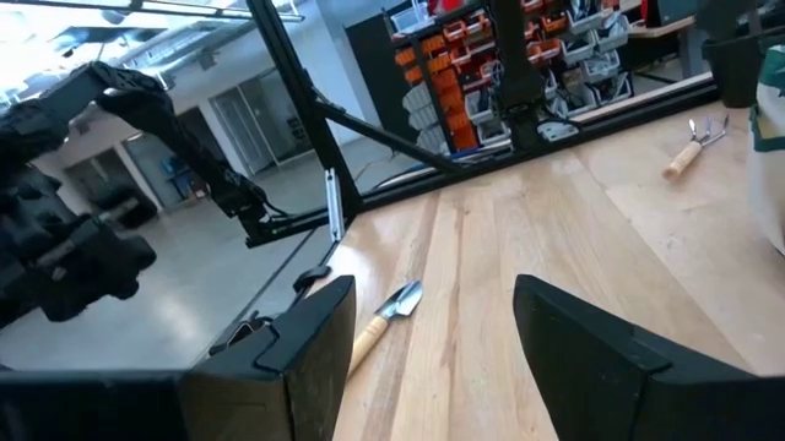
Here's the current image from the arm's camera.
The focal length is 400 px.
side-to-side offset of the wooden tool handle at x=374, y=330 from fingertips That's 3.1 cm left.
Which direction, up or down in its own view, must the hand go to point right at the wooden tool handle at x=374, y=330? Should be down.
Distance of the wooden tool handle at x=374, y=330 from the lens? Approximately 40.8 cm.
